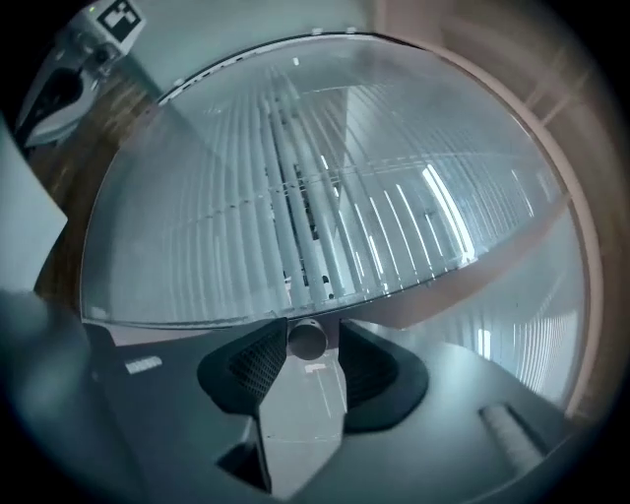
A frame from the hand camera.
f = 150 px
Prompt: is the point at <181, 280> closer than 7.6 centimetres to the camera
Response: Nope.

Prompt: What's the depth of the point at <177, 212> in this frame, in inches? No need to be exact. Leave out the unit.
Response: 8

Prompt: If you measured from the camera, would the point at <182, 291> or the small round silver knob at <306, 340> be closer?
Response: small round silver knob at <306, 340>

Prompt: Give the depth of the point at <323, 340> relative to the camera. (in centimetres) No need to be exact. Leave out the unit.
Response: 10

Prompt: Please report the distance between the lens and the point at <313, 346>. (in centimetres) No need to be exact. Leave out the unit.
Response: 10

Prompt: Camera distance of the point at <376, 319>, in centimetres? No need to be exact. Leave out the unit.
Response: 13

